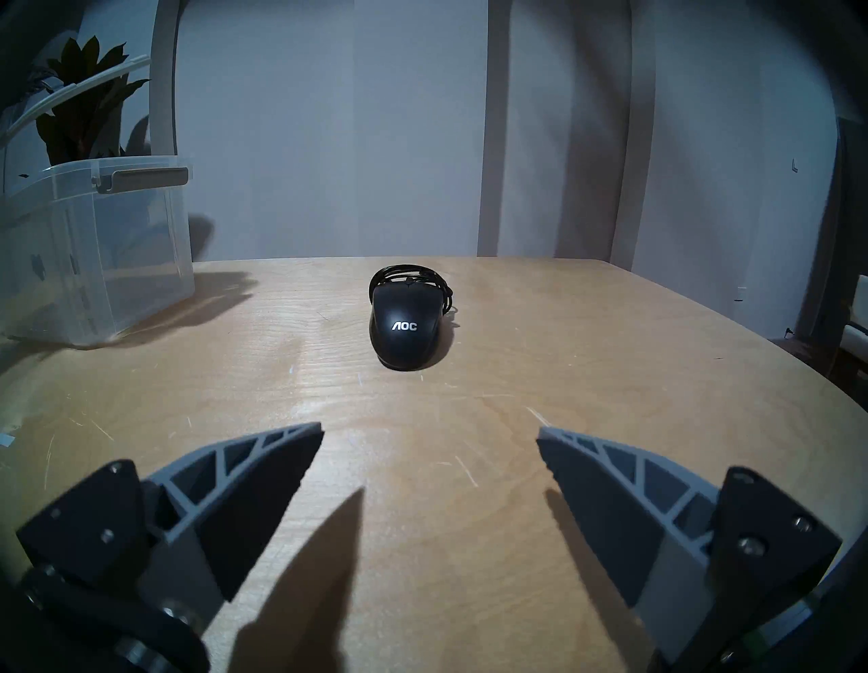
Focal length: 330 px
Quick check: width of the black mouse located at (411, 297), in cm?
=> 5.3cm
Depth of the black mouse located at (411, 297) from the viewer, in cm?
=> 25.1cm
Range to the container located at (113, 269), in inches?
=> 9.9in
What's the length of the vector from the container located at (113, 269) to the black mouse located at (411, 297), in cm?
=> 27.5cm
